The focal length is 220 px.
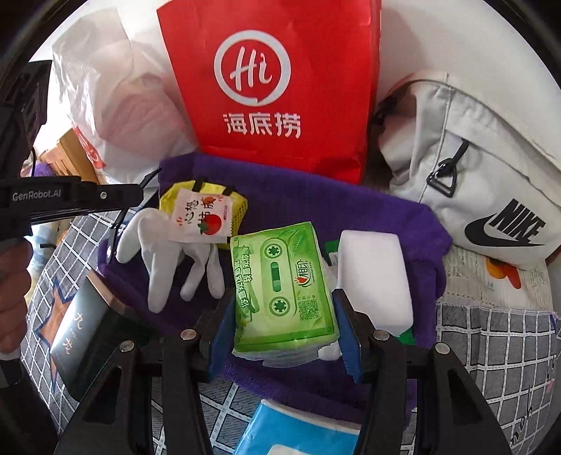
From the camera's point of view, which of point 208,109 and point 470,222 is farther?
point 208,109

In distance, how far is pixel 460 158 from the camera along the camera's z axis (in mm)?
148

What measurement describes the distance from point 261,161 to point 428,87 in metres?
0.211

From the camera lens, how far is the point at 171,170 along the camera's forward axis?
26.1cm

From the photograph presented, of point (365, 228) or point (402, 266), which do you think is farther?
point (365, 228)

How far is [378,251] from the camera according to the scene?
15.4 cm

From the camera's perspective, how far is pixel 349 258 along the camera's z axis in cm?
16.1

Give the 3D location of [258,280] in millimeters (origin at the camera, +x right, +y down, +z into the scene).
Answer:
(-14, 22, 112)

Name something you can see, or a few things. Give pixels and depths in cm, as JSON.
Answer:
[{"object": "purple towel", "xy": [403, 216], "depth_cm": 19.9}, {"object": "crinkly green tissue pack", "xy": [281, 284], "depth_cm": 10.9}, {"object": "glossy red bag", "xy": [281, 87], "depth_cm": 16.8}]

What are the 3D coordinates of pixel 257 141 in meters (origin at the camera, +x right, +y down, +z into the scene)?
(-0.032, -0.113, 0.233)

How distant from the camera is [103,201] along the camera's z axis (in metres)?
0.115

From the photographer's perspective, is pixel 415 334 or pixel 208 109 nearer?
pixel 415 334

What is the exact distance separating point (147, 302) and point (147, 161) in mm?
209

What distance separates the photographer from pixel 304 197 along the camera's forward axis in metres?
0.241

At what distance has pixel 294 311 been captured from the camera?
0.101 meters

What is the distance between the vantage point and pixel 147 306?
161 millimetres

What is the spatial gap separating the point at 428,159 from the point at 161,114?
34.6cm

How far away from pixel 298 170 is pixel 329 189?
4.5cm
